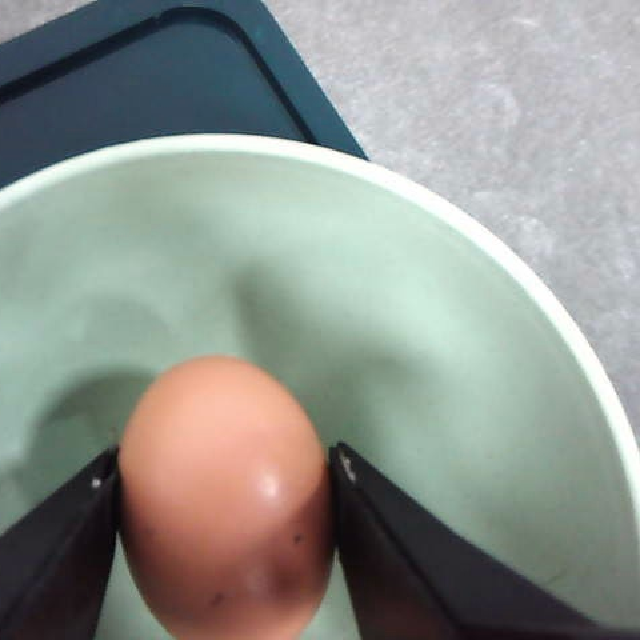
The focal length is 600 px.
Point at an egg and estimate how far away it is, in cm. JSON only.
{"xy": [228, 520], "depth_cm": 9.8}
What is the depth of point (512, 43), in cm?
18.7
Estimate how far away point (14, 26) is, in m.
0.177
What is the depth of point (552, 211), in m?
0.175
